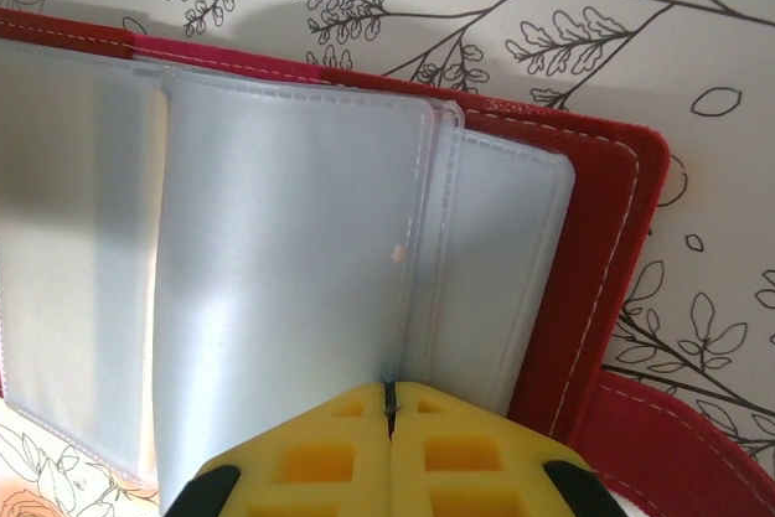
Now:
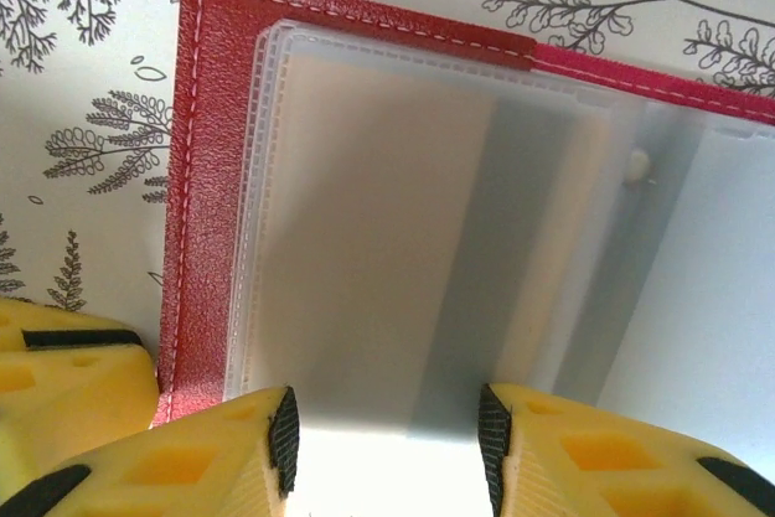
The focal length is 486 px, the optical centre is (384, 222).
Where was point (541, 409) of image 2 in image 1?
on the gripper
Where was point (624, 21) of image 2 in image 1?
out of view
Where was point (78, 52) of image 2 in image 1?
out of view
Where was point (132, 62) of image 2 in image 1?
out of view
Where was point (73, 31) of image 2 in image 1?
out of view
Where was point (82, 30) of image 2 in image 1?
out of view
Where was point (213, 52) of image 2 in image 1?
out of view
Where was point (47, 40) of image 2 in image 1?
out of view
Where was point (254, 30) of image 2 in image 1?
out of view
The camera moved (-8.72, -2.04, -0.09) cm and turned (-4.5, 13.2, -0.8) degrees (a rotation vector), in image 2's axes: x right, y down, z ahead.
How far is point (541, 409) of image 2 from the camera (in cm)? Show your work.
In image 1: it moves with the camera, so can't triangulate
Depth by eye ≈ 7.9 cm
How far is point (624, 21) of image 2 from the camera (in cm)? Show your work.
In image 1: out of view, so can't triangulate
Depth by eye ≈ 8.1 cm
